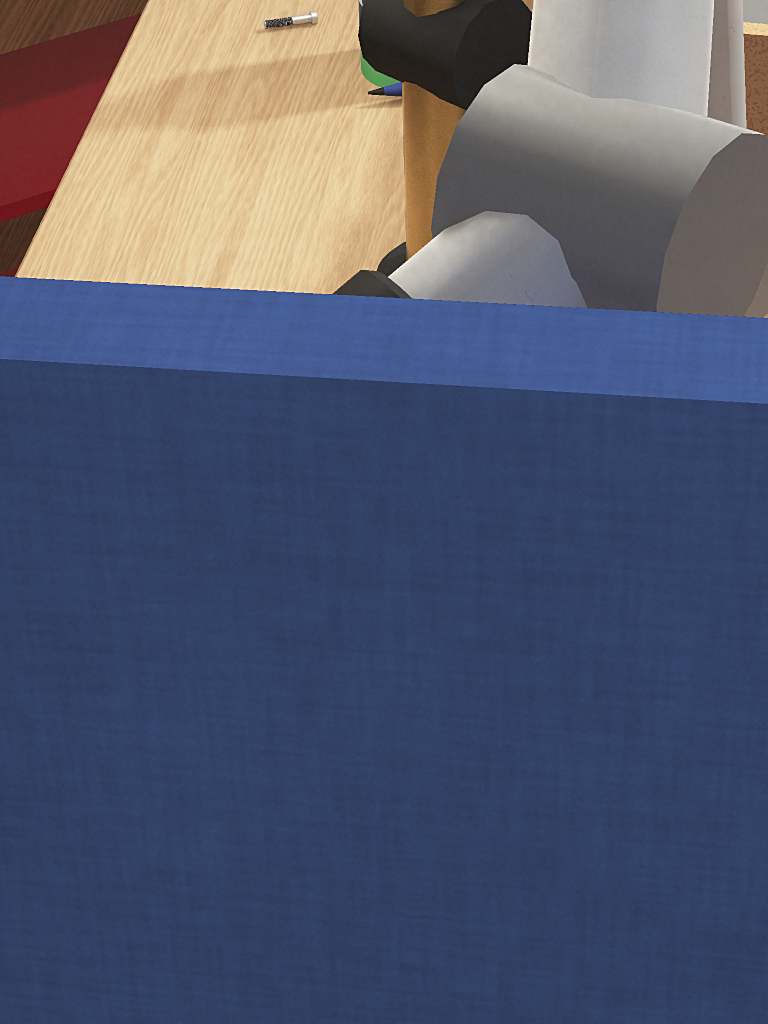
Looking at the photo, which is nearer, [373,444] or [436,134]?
[373,444]

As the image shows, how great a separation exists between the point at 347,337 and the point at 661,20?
0.515m

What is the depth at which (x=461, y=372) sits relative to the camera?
0.338m

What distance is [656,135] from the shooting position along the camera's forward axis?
0.800 metres

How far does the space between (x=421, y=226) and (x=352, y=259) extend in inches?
4.25

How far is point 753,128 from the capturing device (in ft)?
3.982

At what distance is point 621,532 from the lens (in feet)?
1.135

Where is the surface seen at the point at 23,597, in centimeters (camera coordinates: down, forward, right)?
(1.2, 36.8, -5.1)

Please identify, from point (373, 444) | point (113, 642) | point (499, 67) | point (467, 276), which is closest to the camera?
point (373, 444)

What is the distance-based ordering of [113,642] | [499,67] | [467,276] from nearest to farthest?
1. [113,642]
2. [467,276]
3. [499,67]

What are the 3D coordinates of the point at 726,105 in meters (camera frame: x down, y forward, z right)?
(-0.160, 1.025, 0.135)

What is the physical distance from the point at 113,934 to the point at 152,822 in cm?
2.6

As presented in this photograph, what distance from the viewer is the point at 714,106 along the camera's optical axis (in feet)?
3.350

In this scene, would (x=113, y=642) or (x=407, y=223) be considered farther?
(x=407, y=223)

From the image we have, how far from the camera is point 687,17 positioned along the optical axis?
2.758 ft

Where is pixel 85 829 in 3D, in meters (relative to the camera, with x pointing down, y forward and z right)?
(0.048, 0.395, -0.045)

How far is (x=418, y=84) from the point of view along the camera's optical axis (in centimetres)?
112.1

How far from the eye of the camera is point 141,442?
34.9 centimetres

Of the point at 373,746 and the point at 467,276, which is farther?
the point at 467,276

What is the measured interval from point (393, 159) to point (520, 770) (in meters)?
0.996

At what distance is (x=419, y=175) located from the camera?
1.150 m

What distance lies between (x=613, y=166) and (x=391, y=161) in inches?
21.86

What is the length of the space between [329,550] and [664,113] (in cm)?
48.4
